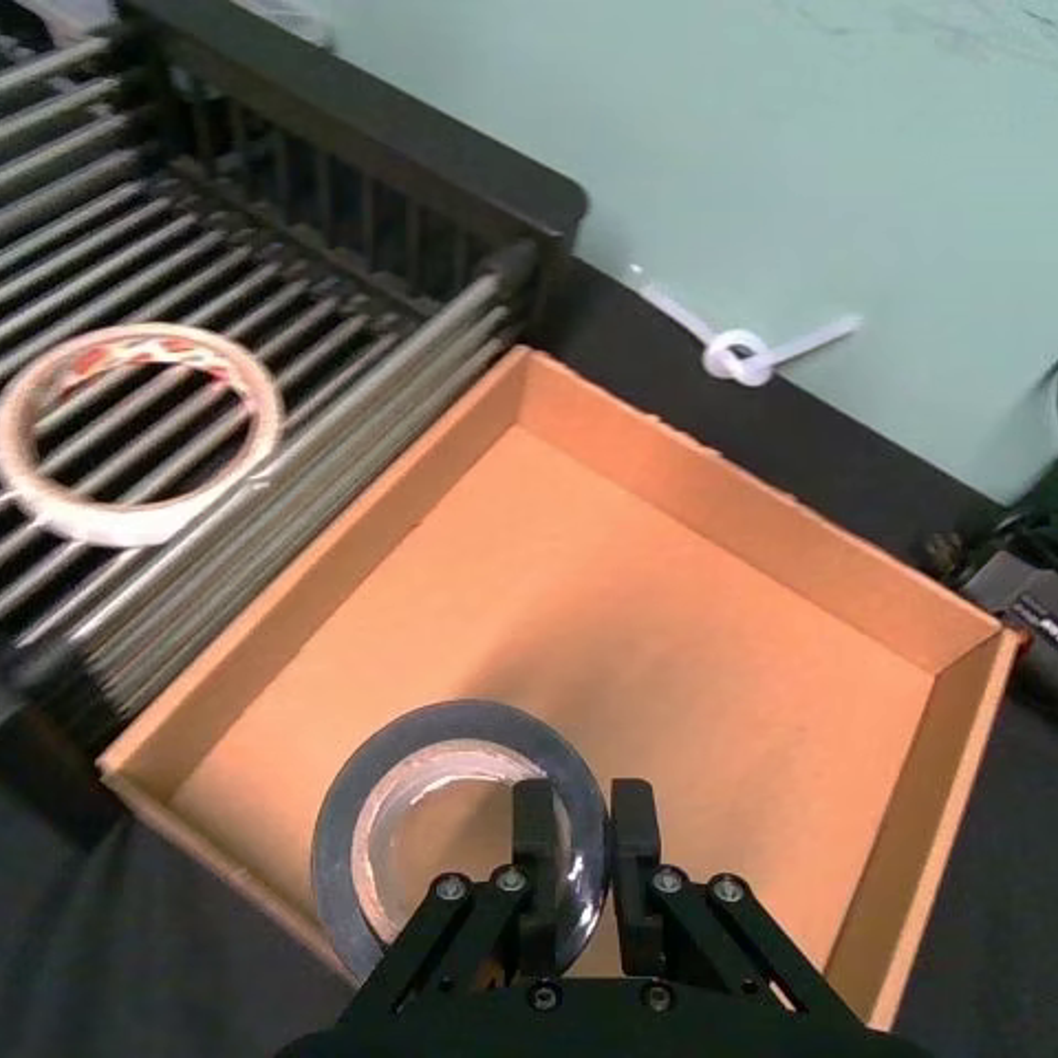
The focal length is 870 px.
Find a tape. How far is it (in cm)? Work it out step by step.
Pixel: (45, 384)
Edge pixels: (25, 510), (235, 345)
Size in the image = sqrt((235 - 25)^2 + (510 - 345)^2) = 267 px
True size: about 9.3 cm
Depth = focal length * true size / size in the image = 870 * 9.3 / 267 = 30.3 cm
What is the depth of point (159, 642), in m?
0.223
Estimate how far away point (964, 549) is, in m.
0.322
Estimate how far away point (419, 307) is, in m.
0.360
